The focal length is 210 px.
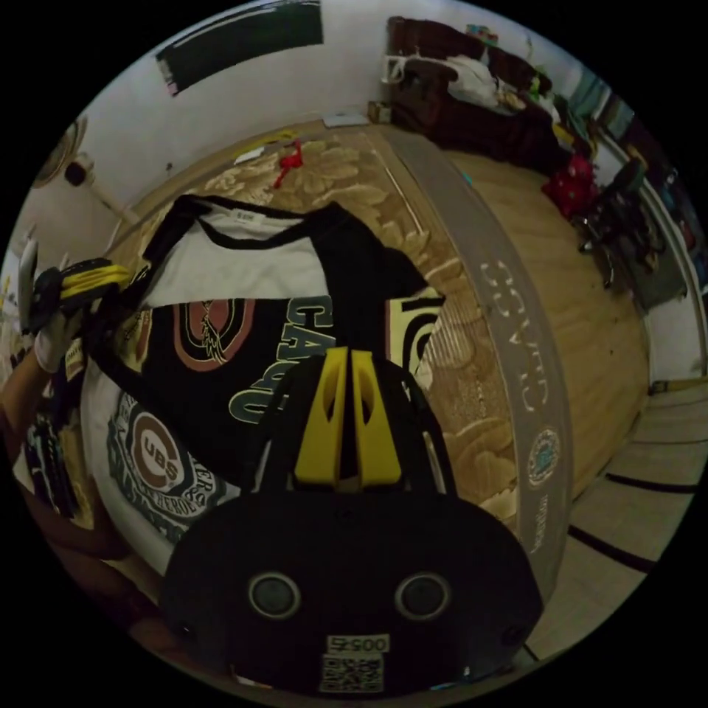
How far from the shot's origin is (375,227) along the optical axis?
0.774 ft

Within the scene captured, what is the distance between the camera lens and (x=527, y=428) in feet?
0.638

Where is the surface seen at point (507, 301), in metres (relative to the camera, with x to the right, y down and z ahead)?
(0.201, -0.074, 0.225)

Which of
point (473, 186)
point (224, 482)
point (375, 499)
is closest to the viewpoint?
point (375, 499)

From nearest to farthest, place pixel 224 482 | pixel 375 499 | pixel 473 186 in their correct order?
pixel 375 499, pixel 224 482, pixel 473 186

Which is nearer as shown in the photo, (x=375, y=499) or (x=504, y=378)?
(x=375, y=499)

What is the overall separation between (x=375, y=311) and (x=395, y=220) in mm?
140

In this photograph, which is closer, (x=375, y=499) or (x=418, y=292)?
(x=375, y=499)

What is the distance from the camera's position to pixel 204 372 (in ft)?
0.689

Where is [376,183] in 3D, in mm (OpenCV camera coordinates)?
(31, -265, 249)

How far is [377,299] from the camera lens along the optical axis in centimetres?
21.2

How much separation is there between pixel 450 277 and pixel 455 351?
90 millimetres

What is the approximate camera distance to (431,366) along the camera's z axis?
20.8 centimetres

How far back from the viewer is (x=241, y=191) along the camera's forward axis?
0.861 feet

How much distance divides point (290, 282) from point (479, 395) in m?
0.247

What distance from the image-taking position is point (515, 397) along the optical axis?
0.200 meters

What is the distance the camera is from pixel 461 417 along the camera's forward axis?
0.197m

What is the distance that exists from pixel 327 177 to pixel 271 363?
0.302 metres

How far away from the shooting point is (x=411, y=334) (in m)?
0.207

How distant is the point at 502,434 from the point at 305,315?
0.853 ft

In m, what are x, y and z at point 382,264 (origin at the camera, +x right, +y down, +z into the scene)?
(0.030, -0.105, 0.220)

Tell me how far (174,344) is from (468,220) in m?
0.463
